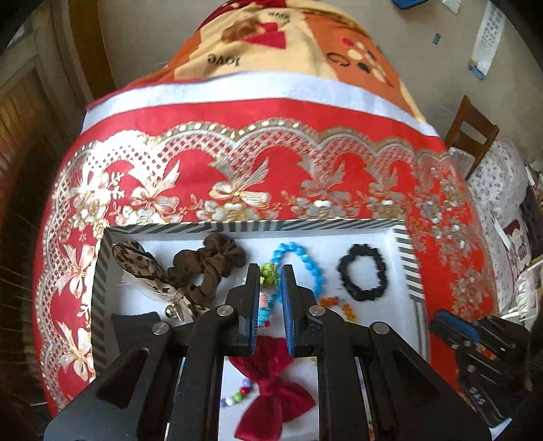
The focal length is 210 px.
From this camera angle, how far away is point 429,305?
0.207 m

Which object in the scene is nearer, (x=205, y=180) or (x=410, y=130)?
(x=205, y=180)

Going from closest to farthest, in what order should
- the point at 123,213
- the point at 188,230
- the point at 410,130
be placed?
the point at 188,230, the point at 123,213, the point at 410,130

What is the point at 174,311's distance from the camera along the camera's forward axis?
16.5 centimetres

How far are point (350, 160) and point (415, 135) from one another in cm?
19.4

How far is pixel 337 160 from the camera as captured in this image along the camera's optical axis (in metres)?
0.269

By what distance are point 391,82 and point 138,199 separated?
537mm

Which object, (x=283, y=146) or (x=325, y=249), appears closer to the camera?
(x=325, y=249)

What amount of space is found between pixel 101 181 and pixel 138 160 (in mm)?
66

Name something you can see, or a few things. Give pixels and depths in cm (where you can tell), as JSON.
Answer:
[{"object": "leopard-print bow", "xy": [149, 271], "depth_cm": 15.6}, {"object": "green knot", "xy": [268, 272]}, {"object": "wooden chair", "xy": [471, 132]}, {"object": "brown scrunchie", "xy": [209, 266], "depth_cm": 16.8}]

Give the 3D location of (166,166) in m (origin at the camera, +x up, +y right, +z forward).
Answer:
(0.068, -0.124, 0.228)

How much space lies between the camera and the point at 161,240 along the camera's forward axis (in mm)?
196

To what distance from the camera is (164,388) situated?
42 mm

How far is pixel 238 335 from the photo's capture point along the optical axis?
6.7cm

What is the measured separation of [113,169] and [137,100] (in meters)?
0.108

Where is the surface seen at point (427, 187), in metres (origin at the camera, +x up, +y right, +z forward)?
(0.064, 0.291, 0.300)

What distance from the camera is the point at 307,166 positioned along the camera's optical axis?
25.9cm

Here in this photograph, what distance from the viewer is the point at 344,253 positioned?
22.2cm
